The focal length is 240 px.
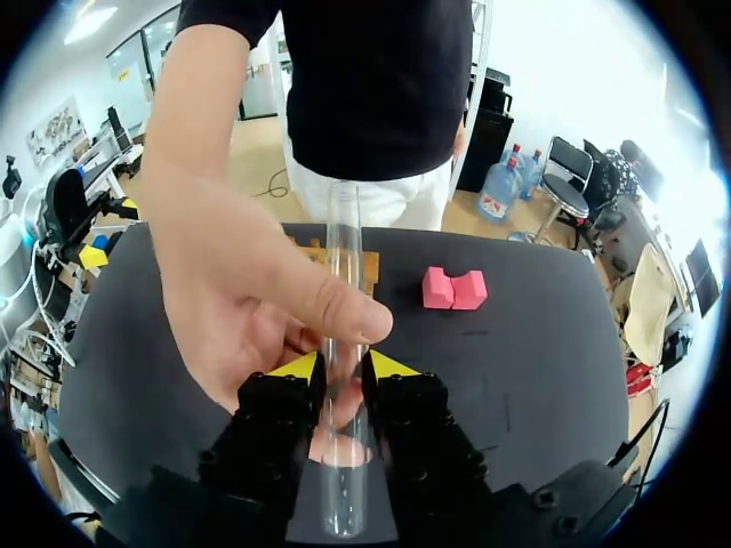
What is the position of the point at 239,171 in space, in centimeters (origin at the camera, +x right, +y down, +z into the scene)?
(-100.7, -85.1, 190.3)

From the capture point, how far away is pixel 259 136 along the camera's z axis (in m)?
2.33

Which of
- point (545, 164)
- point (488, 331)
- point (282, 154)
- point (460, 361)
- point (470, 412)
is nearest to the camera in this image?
point (470, 412)

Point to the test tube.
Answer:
(343, 227)

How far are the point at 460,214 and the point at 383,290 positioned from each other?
148.0 cm

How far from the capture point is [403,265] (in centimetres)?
35.7

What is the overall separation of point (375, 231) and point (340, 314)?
32.1cm

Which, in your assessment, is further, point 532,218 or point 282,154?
point 282,154

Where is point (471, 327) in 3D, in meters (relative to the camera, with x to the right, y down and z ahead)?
(0.165, 0.084, 0.296)

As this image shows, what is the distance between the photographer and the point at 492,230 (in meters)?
1.48

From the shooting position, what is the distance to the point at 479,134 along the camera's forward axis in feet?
4.23

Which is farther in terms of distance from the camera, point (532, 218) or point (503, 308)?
point (532, 218)

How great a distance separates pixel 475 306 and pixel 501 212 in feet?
4.90

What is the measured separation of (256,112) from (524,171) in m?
3.35

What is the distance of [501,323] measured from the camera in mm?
296

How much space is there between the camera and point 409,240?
0.39 meters

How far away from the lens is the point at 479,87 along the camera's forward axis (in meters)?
0.92

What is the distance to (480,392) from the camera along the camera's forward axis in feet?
0.79
